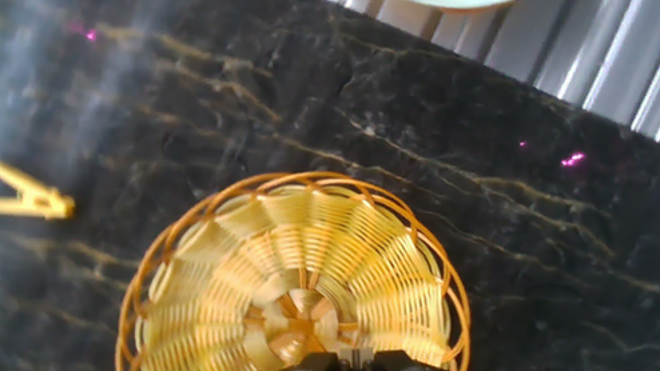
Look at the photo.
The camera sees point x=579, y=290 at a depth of 419mm.
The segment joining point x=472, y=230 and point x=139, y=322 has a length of 222mm.
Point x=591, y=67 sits 408mm from the camera.
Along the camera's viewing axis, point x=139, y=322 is 370mm out.
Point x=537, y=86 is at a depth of 407mm.
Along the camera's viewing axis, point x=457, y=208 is 409mm out.
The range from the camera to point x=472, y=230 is 411mm.
